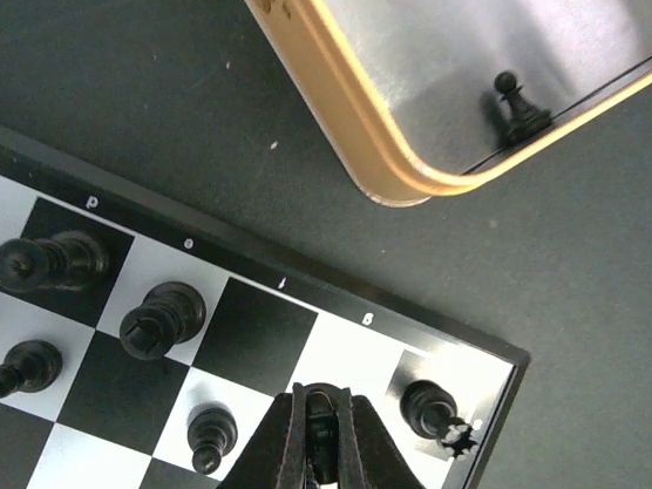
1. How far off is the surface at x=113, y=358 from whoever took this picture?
approximately 14.2cm
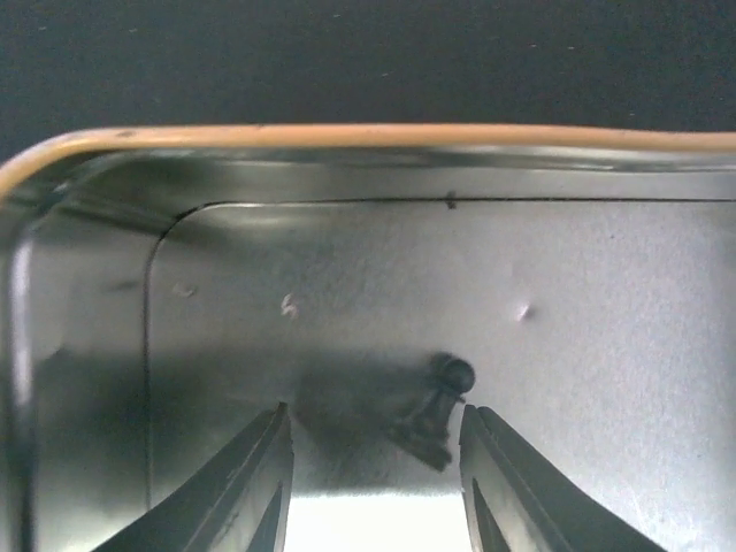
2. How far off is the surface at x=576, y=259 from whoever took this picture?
approximately 10.8cm
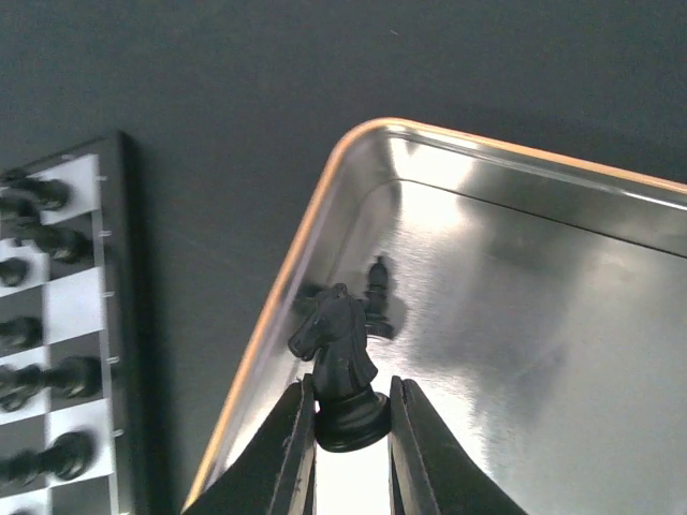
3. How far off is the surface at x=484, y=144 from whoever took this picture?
approximately 13.4cm
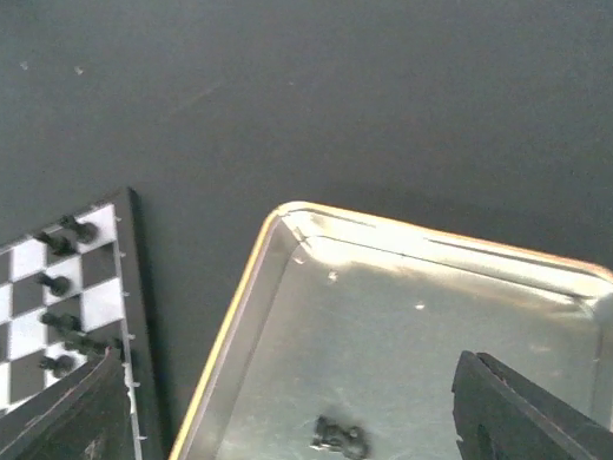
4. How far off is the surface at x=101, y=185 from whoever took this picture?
approximately 38.5cm
